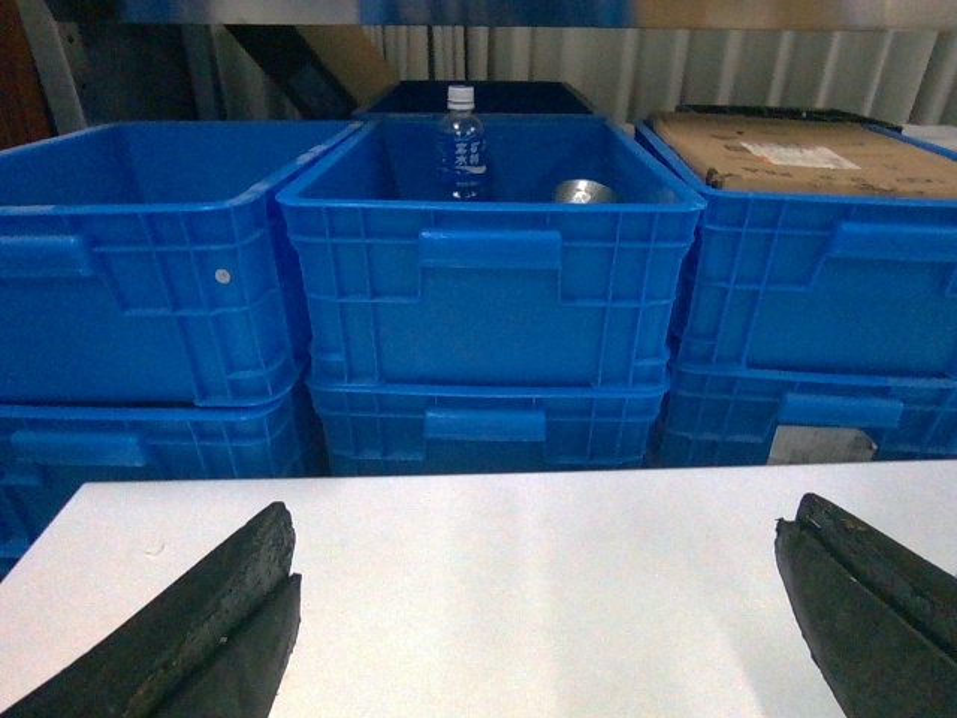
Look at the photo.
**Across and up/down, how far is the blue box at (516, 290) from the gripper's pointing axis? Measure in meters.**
right by 0.012 m and down by 0.109 m

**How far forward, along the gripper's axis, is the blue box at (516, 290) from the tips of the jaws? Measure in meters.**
about 0.361 m

